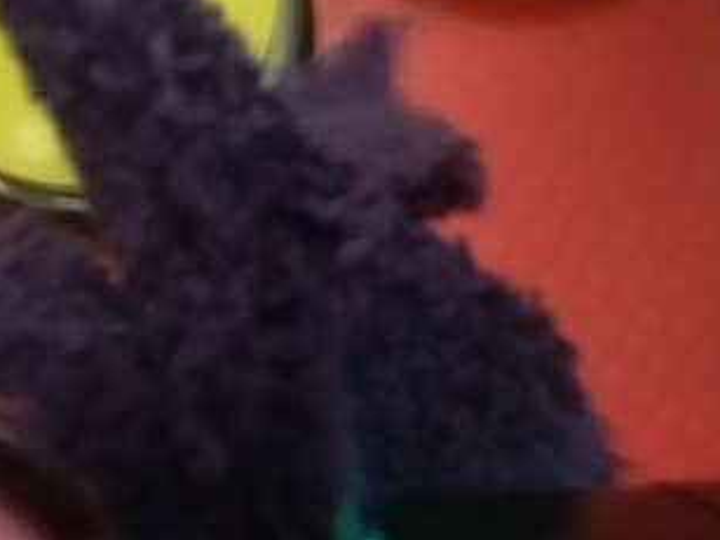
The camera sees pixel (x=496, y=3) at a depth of seven inches.
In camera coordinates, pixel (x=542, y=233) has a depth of seven inches.
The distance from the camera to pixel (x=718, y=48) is eight inches.
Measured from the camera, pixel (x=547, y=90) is seven inches away.
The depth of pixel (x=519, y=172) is seven inches.
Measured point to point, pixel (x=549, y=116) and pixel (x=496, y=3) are one inch apart.
